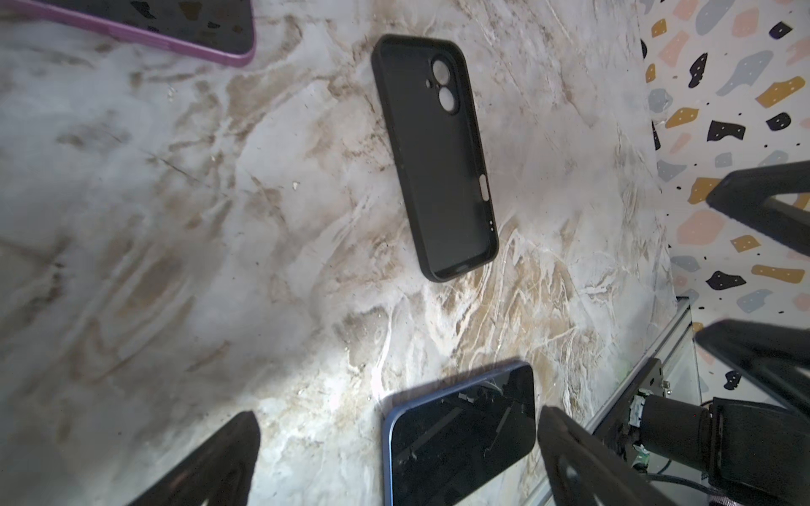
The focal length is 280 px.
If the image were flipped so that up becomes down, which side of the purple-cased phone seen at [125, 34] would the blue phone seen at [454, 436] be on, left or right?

Right.

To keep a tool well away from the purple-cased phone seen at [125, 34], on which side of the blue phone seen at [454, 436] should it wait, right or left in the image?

Right.

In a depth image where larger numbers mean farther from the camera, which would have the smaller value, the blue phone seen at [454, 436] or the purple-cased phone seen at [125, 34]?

The purple-cased phone.

